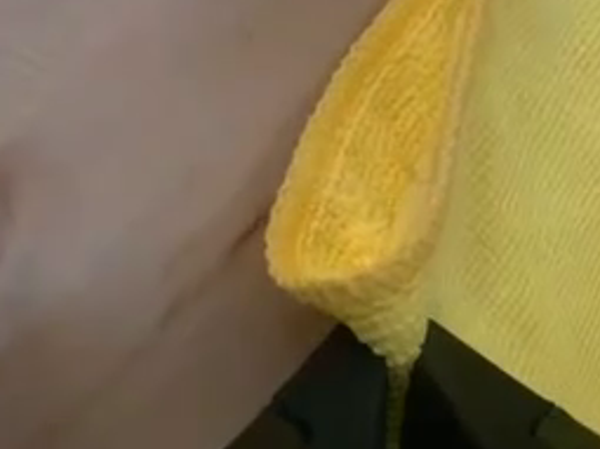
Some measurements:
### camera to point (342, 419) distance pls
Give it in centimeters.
7.2 centimeters

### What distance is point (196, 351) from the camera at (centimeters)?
10.3 centimeters

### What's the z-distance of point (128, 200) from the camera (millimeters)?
98 millimeters

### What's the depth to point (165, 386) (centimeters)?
10.0 centimeters

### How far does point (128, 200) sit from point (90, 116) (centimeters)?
1.2 centimeters

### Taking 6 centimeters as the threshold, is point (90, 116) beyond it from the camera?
yes

